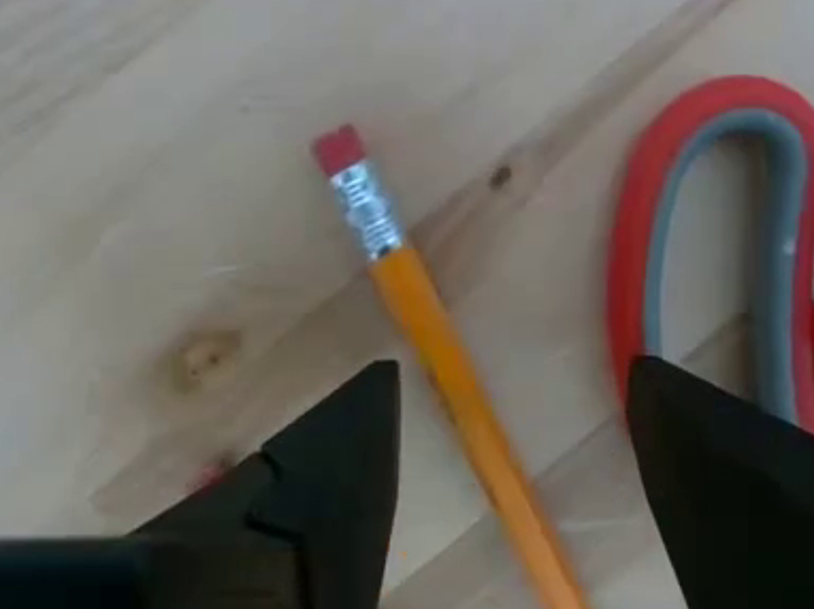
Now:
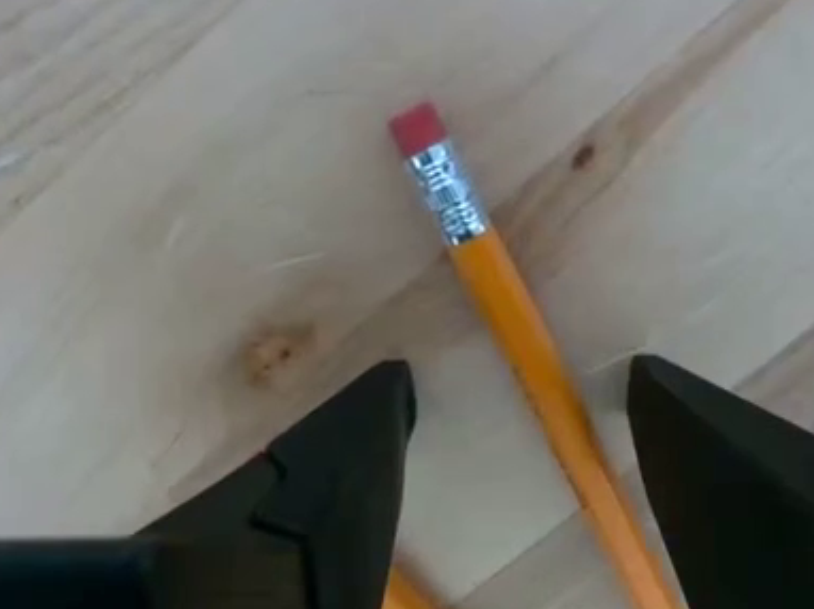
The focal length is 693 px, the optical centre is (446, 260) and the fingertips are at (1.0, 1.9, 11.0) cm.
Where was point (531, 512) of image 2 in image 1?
[445, 514]
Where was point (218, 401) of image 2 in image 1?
[144, 405]
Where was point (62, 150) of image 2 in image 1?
out of view
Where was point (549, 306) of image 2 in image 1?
[465, 317]
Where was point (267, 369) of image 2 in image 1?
[195, 374]
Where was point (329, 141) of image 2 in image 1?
[258, 157]
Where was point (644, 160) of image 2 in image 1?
[555, 182]
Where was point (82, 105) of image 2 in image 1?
[16, 112]
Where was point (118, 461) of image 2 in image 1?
[44, 462]
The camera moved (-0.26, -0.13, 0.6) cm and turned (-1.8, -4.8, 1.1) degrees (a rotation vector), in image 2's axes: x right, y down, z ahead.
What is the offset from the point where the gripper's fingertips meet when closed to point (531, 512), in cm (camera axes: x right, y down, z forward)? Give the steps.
Same point in image 1: (445, 514)
Lens distortion: small
With the camera's turn undone = (445, 514) rotated by (1.8, 4.8, -1.1) degrees = (508, 490)
Shift in x = 508 - 531 = -23 px
Pixels from centre = 508 - 446 = 62 px
Depth = (focal length * move right - pixels from centre * move ahead) / shift = (693 * (-0.26) - 62 * 0.6) / (-23) = (-180.18 - 37.2) / (-23) = -217.38 / (-23) = 9.5 cm
Right of the camera = (x - centre x) * depth / focal length = (531 - 446) * 9.5 / 693 = 1.2 cm
Down from the camera = (y - centre y) * depth / focal length = (512 - 260) * 9.5 / 693 = 3.5 cm
Offset = (right, down, depth) - fingertips = (1.2, 3.5, 9.5) - (1.0, 1.9, 11.0) = (0.2, 1.6, -1.5) cm
Would closing now pinch that exact spot? yes
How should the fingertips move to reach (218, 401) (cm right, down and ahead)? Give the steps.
Same point in image 1: (144, 405)
Lens distortion: small
With the camera's turn undone = (144, 405) rotated by (1.8, 4.8, -1.1) degrees = (215, 383)
Shift in y = 383 - 401 = -18 px
Pixels from centre = 383 - 260 = 123 px
Depth = (focal length * move down - pixels from centre * move ahead) / shift = (693 * (-0.13) - 123 * 0.6) / (-18) = (-90.09 - 73.8) / (-18) = -163.89 / (-18) = 9.1 cm
Right of the camera = (x - centre x) * depth / focal length = (218 - 446) * 9.1 / 693 = -3.0 cm
Down from the camera = (y - centre y) * depth / focal length = (401 - 260) * 9.1 / 693 = 1.9 cm
Offset = (right, down, depth) - fingertips = (-3.0, 1.9, 9.1) - (1.0, 1.9, 11.0) = (-4.0, 0.0, -1.9) cm
Would closing now pinch that exact spot? maybe
